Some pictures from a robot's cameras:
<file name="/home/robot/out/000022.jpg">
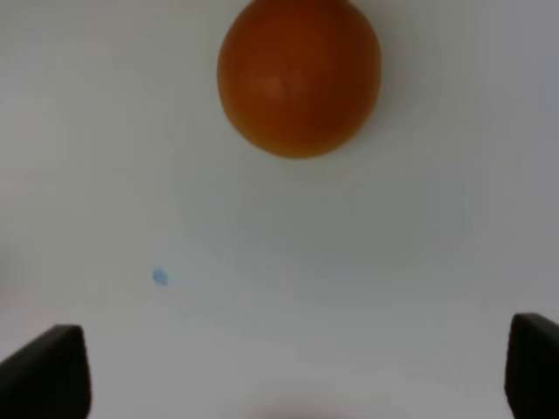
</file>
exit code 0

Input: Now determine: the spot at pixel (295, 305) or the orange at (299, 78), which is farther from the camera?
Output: The spot at pixel (295, 305), I'd say.
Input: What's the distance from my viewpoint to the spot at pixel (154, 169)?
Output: Looks like 25.3cm.
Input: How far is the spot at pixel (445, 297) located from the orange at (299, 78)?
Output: Looks like 12.5cm.
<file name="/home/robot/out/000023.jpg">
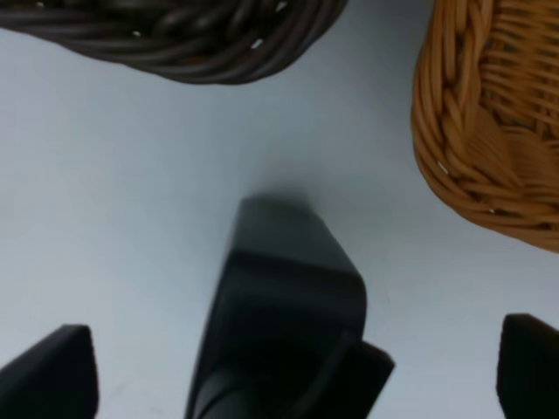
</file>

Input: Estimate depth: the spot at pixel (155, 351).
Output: 22.0cm.
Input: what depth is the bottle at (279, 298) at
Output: 12.1cm.
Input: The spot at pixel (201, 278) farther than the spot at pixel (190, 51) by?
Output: My estimate is 10.0cm.
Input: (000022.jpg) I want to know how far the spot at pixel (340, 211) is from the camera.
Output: The camera is 24.8cm from the spot at pixel (340, 211).
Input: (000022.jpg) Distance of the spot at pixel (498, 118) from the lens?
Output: 24.1cm.
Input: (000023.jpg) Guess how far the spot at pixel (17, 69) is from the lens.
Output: The camera is 19.9cm from the spot at pixel (17, 69).
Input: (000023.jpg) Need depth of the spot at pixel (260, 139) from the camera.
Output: Maybe 21.0cm.
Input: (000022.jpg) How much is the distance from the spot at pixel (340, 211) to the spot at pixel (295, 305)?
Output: The distance is about 5.0cm.
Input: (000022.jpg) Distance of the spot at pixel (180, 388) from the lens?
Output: 25.9cm.
